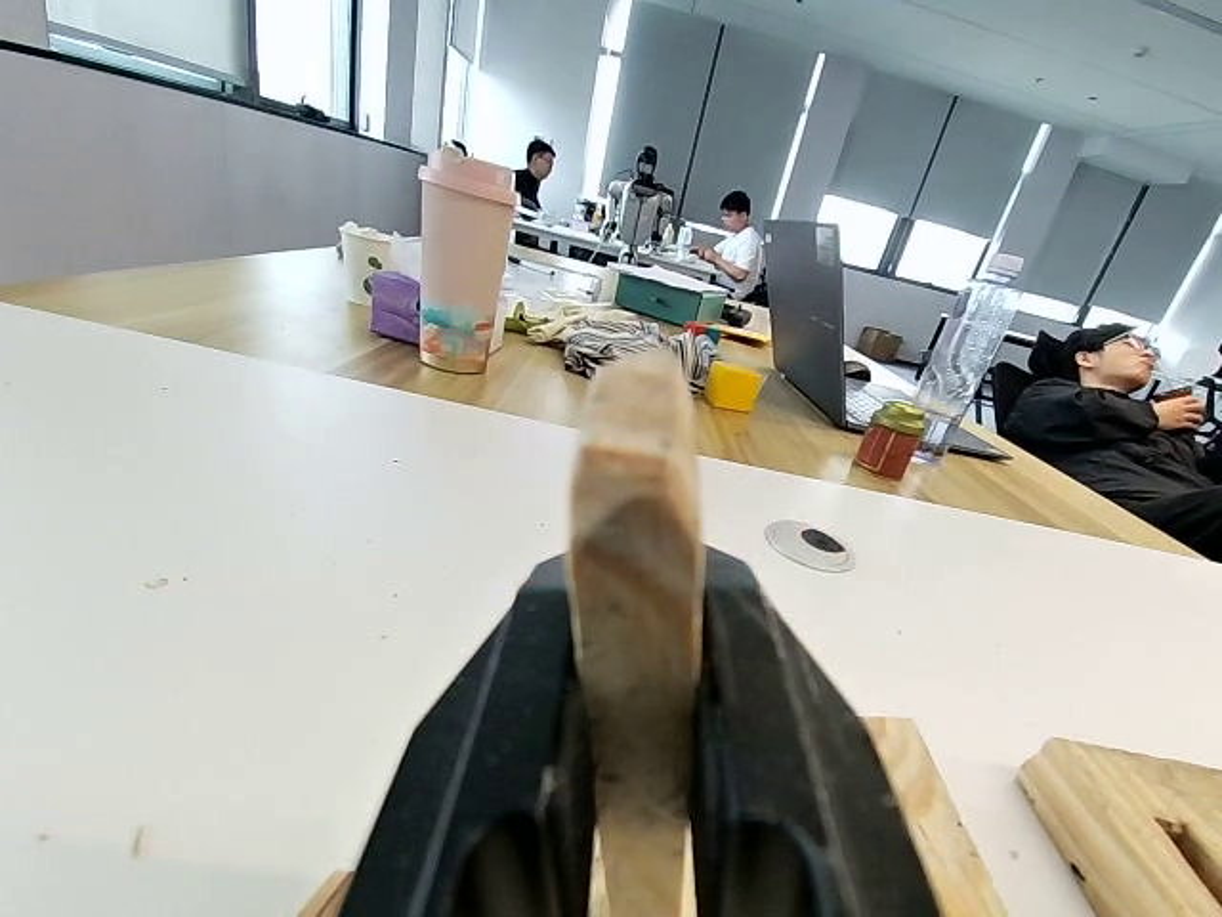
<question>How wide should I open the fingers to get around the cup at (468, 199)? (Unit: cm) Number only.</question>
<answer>7.0</answer>
